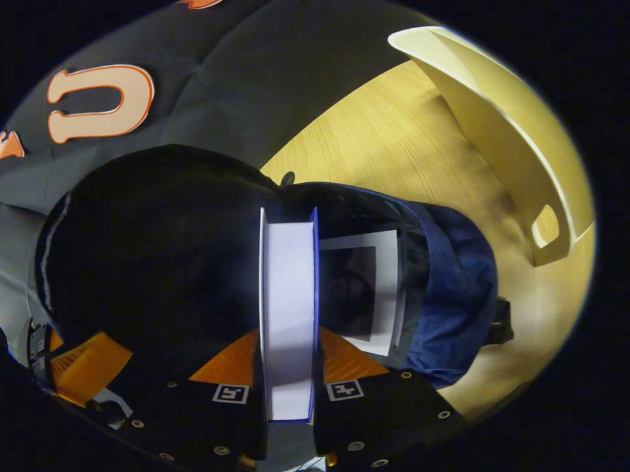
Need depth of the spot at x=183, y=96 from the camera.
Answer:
Close to 0.265 meters.
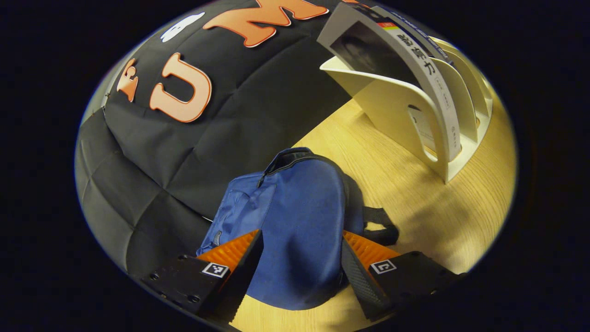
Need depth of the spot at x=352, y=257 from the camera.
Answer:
Close to 0.087 meters.
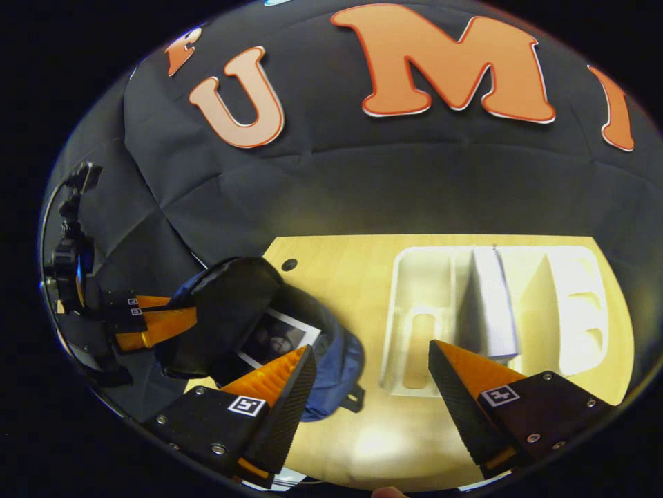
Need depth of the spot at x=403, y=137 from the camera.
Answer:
Close to 0.362 meters.
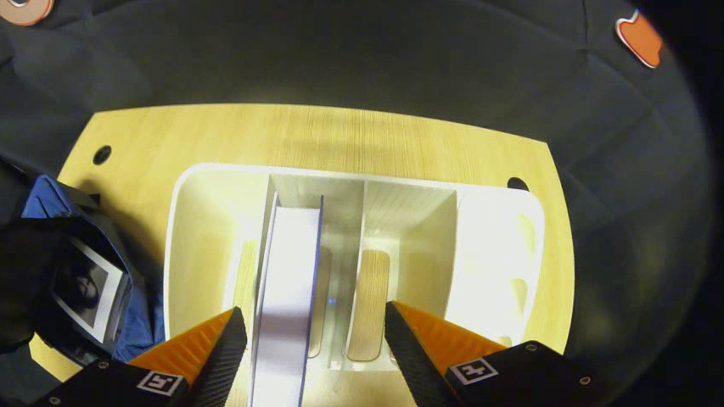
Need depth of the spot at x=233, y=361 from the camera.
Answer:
Close to 0.100 meters.
